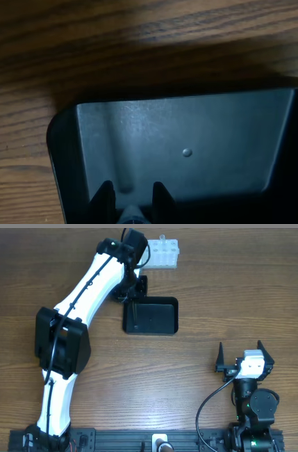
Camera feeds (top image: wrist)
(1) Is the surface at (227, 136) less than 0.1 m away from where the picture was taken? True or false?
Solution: false
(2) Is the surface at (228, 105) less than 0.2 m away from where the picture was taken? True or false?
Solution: true
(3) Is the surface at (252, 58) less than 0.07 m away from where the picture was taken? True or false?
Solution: false
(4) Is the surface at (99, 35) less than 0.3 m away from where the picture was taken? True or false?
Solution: true
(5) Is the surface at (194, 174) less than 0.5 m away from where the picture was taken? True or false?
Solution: true
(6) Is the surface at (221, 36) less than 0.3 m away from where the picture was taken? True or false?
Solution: true
